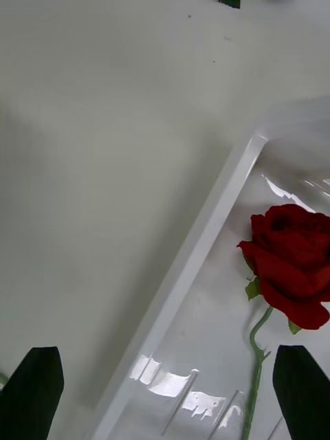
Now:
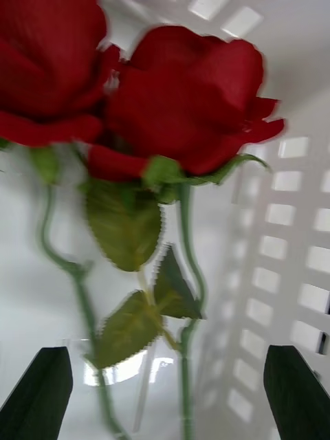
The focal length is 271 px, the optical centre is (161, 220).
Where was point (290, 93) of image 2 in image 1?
out of view
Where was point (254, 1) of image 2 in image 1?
out of view
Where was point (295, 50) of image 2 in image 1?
out of view
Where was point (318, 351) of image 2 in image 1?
out of view
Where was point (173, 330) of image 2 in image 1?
hidden
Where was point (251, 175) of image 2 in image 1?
out of view
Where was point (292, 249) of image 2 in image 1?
out of view
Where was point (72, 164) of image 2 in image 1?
hidden
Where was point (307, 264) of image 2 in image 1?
out of view
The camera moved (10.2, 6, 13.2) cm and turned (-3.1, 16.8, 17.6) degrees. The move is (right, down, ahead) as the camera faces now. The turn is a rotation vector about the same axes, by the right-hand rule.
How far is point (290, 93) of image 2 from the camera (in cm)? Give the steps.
In image 1: out of view, so can't triangulate
Estimated depth ≈ 20.0 cm
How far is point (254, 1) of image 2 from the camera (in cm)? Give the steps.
In image 1: out of view, so can't triangulate
Estimated depth ≈ 13.7 cm
